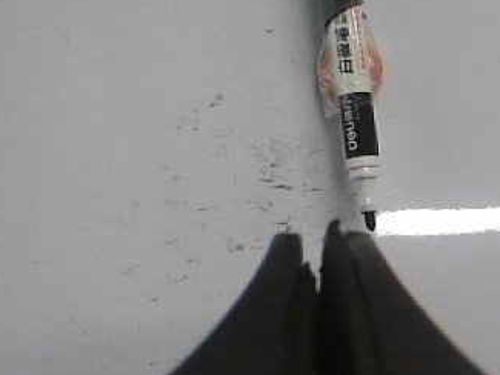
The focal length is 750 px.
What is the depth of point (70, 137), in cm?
34.4
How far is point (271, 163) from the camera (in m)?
0.340
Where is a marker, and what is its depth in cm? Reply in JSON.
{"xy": [350, 63], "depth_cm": 32.3}
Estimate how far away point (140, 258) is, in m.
0.332
